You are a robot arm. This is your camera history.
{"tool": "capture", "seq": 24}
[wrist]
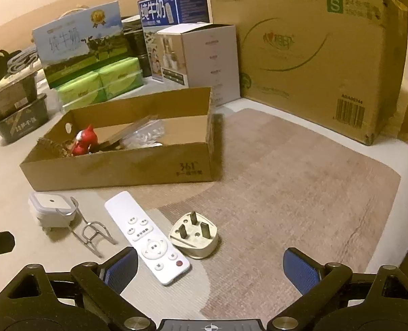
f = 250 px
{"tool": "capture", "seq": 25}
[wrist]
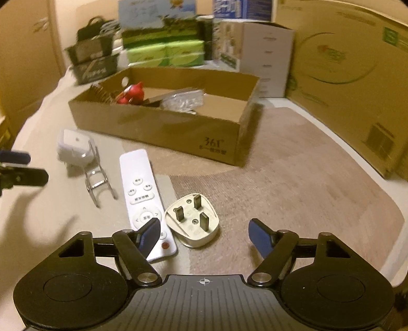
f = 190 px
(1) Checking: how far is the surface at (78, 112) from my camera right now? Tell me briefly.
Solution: The depth of the surface at (78, 112) is 30.4 cm.
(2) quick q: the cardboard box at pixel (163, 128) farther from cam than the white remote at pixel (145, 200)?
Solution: Yes
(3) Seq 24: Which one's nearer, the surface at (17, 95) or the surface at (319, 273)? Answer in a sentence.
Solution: For the surface at (17, 95) versus the surface at (319, 273), closer to the camera is the surface at (319, 273).
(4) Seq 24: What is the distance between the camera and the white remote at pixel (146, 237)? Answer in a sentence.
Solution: In camera coordinates, the white remote at pixel (146, 237) has a depth of 27.6 cm.
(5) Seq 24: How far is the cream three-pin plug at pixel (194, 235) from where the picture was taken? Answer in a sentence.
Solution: The estimated depth of the cream three-pin plug at pixel (194, 235) from the camera is 26.5 cm.
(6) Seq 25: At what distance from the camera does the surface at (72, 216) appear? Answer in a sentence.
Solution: Along the camera's viewing axis, the surface at (72, 216) is 19.4 cm out.
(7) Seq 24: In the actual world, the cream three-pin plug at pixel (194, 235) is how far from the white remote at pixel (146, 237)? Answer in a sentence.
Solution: The vector from the cream three-pin plug at pixel (194, 235) to the white remote at pixel (146, 237) has a length of 5.8 cm.
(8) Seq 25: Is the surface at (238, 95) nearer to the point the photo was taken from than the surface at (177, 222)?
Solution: No
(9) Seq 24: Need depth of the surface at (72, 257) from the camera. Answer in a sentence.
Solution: Measured from the camera, the surface at (72, 257) is 27.6 cm away.
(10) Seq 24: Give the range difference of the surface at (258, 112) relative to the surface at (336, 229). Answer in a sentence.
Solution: Relative to the surface at (336, 229), the surface at (258, 112) is further back by 25.3 cm.
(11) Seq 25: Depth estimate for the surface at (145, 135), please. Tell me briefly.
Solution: The surface at (145, 135) is at a depth of 28.0 cm.
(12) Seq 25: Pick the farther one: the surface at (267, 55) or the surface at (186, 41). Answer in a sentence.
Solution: For the surface at (267, 55) versus the surface at (186, 41), the deeper object is the surface at (186, 41).
